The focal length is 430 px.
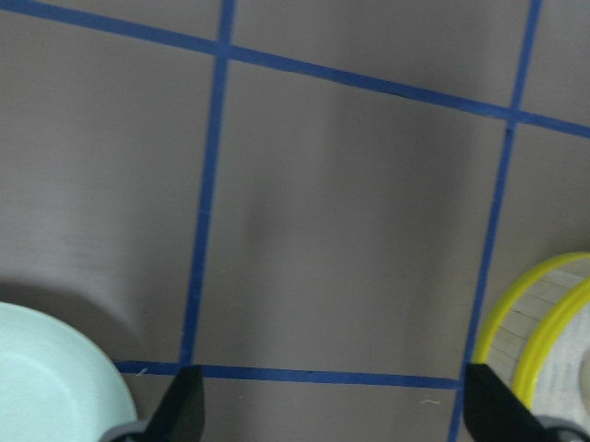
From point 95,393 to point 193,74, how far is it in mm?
241

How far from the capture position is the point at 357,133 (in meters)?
0.335

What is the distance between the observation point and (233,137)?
314mm

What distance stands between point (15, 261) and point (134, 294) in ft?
0.266

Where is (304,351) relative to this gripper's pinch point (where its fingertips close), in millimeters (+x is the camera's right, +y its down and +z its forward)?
(-7, 48, 185)

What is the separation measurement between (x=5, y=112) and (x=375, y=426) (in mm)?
370

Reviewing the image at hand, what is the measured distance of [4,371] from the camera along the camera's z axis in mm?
295

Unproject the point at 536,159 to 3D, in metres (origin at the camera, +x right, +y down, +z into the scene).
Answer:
(0.207, -0.053, 0.372)

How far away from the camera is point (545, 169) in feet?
1.232

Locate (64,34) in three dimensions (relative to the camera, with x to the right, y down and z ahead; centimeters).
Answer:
(-15.6, -12.4, 28.3)

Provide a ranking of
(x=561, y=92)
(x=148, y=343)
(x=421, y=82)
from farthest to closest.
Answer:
(x=561, y=92) → (x=421, y=82) → (x=148, y=343)

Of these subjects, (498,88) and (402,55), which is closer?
(402,55)

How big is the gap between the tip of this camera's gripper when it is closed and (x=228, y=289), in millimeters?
178

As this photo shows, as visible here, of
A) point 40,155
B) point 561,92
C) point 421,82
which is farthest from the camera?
point 561,92

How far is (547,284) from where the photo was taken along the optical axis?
35.4 centimetres

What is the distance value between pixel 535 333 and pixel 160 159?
1.016 feet

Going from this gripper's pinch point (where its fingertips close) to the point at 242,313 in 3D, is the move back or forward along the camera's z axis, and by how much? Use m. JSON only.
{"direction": "forward", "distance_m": 0.170}

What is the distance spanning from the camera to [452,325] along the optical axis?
37.1cm

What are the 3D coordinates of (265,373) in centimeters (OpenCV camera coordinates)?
(-2.6, 12.2, 34.0)

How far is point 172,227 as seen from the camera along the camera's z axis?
31.2 cm

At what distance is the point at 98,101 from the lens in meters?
0.292

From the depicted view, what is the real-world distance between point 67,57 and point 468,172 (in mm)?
315

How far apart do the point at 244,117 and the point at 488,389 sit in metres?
0.246

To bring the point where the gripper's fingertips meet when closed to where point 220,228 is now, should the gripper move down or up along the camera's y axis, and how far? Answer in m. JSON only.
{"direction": "up", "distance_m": 0.052}

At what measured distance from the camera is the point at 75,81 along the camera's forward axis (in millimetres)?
288

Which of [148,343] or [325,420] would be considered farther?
[325,420]
